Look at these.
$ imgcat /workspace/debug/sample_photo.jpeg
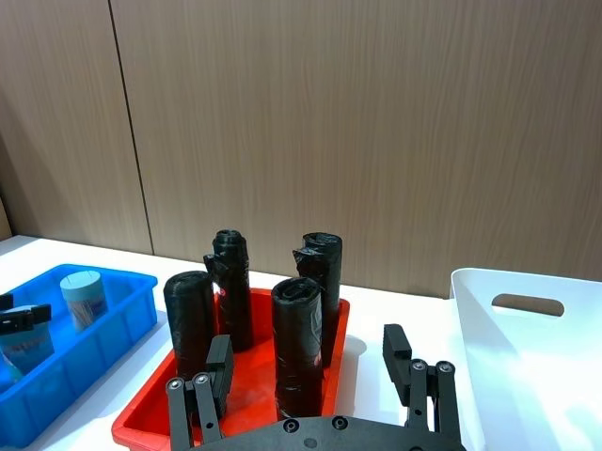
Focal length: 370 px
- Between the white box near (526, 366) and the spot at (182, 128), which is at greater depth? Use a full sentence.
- Of the white box near (526, 366) and the spot at (182, 128), the one farther from the camera is the spot at (182, 128).
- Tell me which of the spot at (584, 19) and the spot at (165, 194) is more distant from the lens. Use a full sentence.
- From the camera's viewpoint, the farther of the spot at (584, 19) and the spot at (165, 194) is the spot at (165, 194).
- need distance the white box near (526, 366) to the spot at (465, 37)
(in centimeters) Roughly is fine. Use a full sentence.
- A straight line from the white box near (526, 366) to the spot at (465, 37) would be 42 centimeters long.
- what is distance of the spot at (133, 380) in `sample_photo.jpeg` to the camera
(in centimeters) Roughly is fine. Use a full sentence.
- Measured from the camera, the spot at (133, 380) in `sample_photo.jpeg` is 45 centimeters away.
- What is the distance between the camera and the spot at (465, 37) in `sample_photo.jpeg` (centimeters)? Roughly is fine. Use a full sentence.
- The camera depth at the spot at (465, 37) in `sample_photo.jpeg` is 47 centimeters.
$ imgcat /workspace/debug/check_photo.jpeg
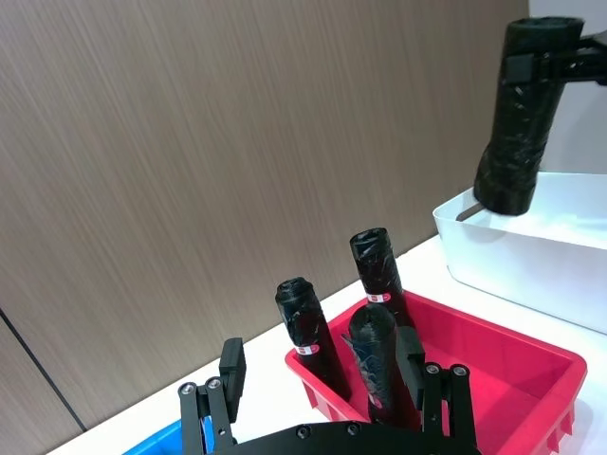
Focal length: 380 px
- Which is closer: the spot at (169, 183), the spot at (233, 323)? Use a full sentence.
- Of the spot at (169, 183) and the spot at (233, 323), the camera is closer to the spot at (169, 183).
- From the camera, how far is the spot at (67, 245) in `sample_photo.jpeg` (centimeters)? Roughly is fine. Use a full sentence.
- The camera is separated from the spot at (67, 245) in `sample_photo.jpeg` by 81 centimeters.
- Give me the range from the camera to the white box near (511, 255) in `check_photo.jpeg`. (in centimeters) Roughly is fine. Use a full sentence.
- The white box near (511, 255) in `check_photo.jpeg` is at a depth of 46 centimeters.
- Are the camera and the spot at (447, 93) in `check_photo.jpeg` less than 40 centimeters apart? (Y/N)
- N
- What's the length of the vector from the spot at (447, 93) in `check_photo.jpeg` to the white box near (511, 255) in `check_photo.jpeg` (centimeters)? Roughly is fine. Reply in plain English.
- Straight-line distance, the spot at (447, 93) in `check_photo.jpeg` to the white box near (511, 255) in `check_photo.jpeg`: 36 centimeters.
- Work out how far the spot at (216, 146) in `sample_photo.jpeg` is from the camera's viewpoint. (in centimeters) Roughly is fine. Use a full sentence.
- The estimated depth of the spot at (216, 146) in `sample_photo.jpeg` from the camera is 63 centimeters.
